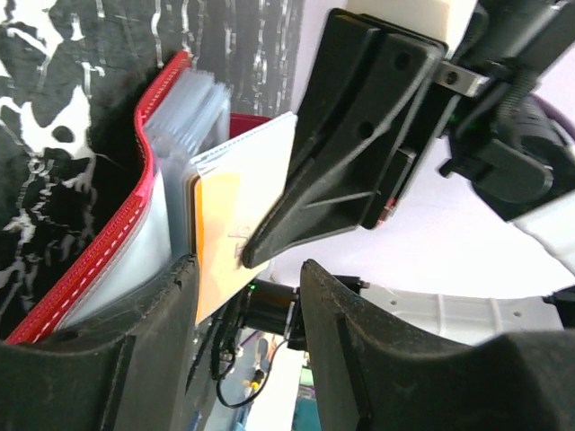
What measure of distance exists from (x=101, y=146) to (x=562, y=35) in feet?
0.78

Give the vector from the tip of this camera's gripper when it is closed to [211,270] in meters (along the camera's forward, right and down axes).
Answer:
(0.014, -0.017, 0.004)

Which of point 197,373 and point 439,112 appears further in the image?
point 197,373

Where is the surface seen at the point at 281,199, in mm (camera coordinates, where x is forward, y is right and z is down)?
(181, -3, -7)

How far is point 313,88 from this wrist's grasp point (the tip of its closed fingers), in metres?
0.10

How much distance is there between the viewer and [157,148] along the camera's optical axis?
128 millimetres

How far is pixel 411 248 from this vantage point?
2.386 ft

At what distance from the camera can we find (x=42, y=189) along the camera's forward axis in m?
0.10

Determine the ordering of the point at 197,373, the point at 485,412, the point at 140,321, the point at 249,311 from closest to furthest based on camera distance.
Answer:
the point at 485,412 < the point at 140,321 < the point at 197,373 < the point at 249,311

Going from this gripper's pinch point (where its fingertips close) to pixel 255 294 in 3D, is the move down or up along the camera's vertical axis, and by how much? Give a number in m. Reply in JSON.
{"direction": "down", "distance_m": 0.081}

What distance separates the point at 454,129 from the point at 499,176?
0.04 m

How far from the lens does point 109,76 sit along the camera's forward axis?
0.12m

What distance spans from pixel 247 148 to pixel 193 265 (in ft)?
0.15

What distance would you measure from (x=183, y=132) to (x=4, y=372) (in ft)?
0.36

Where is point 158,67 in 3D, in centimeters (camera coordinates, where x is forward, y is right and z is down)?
(15.6, -5.3, -6.1)

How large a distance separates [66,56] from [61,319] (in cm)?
7.0

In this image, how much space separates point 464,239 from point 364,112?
58.9 centimetres

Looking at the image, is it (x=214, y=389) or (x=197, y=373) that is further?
(x=214, y=389)

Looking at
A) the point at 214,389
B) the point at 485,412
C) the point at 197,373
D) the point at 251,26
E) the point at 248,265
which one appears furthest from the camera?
the point at 214,389

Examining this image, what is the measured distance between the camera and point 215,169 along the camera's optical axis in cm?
13.1

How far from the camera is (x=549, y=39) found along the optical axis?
21.9 cm

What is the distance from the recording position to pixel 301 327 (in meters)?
0.47

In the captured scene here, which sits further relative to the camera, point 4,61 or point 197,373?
point 197,373

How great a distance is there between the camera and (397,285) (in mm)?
783

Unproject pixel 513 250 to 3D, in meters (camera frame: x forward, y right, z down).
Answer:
(0.688, 0.382, 0.059)

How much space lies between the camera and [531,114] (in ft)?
0.82

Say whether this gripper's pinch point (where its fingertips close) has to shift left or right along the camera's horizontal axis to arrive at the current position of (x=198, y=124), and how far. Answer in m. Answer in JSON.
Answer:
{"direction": "left", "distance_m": 0.018}
